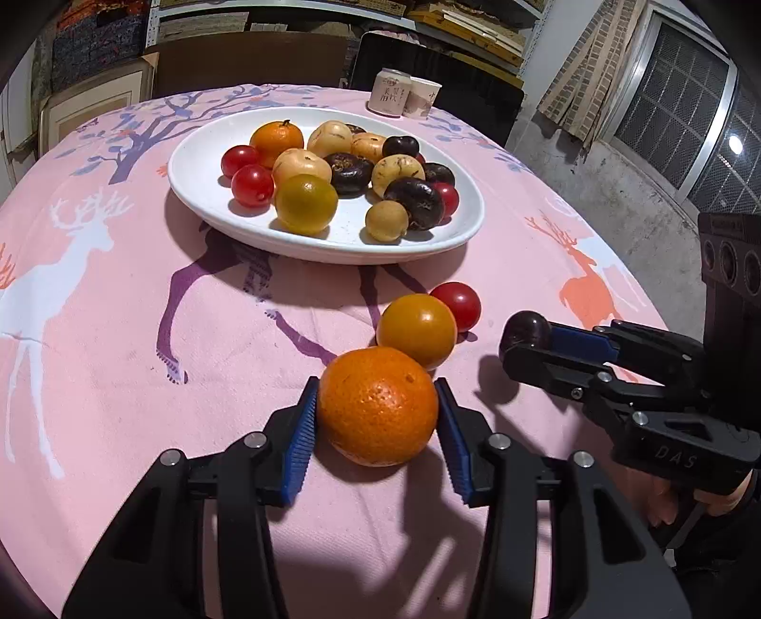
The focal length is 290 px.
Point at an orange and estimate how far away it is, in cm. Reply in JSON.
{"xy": [378, 405], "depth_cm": 8.9}
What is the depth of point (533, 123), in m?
1.269
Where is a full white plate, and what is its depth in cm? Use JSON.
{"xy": [200, 186], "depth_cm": 16.8}
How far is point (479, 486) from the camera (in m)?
0.063
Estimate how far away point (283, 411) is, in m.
0.094
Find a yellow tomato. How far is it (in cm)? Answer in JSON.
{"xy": [417, 337], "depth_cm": 12.1}
